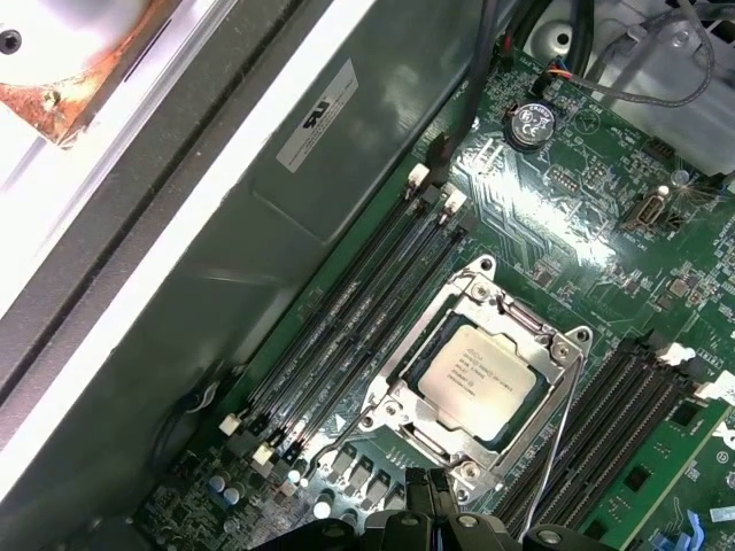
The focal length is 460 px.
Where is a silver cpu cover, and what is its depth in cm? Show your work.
Pixel: (476, 383)
Endpoints: (423, 452), (527, 308)
Span in pixels = √((527 - 423)² + (452 - 308)²) = 178 px
Physical span ≈ 8.2 cm
Distance from the camera = focal length × physical span / span in pixels = 460 × 8.2 / 178 = 21.2 cm
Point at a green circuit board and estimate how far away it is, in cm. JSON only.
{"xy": [549, 207], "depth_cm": 21.7}
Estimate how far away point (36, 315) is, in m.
0.07
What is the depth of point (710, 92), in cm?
22.8
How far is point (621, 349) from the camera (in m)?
0.21
